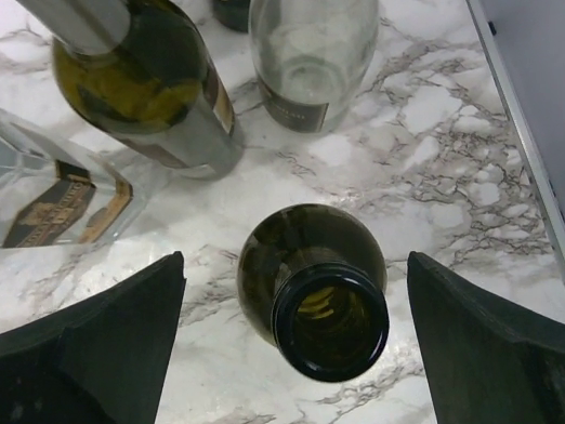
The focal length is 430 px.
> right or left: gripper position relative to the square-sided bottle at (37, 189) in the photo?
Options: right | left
right
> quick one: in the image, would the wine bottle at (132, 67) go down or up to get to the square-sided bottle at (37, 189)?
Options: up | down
down
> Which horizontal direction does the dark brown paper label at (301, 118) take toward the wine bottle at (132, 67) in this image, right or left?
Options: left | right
left
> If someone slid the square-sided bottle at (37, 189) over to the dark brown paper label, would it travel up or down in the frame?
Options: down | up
up
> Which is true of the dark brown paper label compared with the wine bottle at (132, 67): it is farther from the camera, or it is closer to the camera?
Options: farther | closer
farther
